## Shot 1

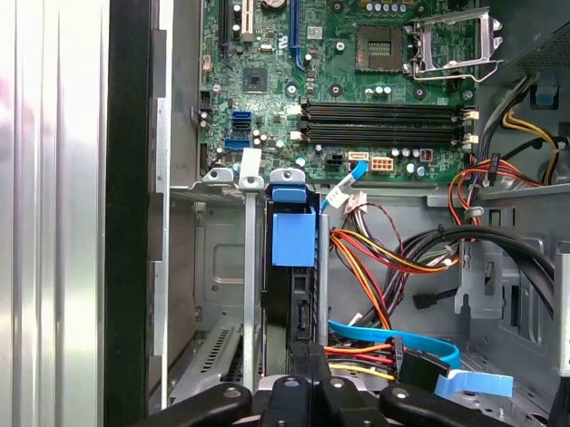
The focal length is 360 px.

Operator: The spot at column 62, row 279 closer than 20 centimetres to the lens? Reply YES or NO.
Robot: NO
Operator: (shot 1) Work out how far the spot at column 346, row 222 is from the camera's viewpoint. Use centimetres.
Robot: 32.6 centimetres
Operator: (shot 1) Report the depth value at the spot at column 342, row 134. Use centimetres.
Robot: 31.6 centimetres
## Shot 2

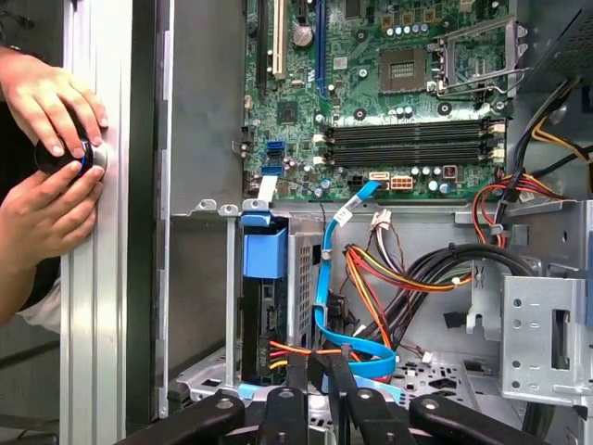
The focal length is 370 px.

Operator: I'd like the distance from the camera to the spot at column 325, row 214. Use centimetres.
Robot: 36.3 centimetres
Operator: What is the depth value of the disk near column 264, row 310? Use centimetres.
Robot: 22.8 centimetres
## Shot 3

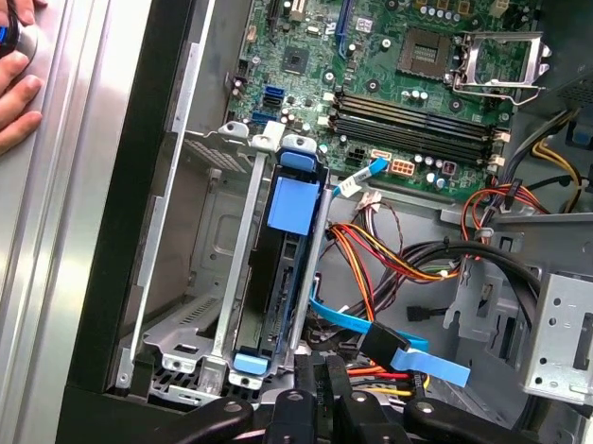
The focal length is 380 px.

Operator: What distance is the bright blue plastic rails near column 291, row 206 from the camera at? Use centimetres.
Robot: 19.0 centimetres
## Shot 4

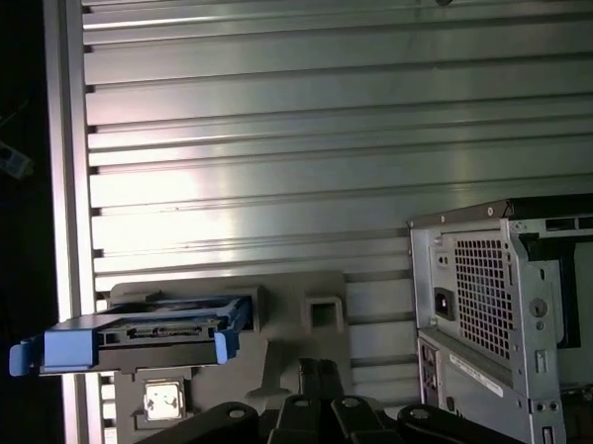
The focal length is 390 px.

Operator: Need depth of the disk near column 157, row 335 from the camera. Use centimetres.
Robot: 21.4 centimetres
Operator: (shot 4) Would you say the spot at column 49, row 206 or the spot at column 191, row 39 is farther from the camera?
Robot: The spot at column 49, row 206
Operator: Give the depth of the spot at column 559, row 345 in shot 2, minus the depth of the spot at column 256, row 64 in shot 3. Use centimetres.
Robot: -15.8 centimetres
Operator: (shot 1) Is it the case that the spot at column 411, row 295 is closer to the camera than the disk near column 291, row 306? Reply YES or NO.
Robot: NO
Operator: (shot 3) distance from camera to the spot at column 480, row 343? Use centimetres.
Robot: 29.5 centimetres
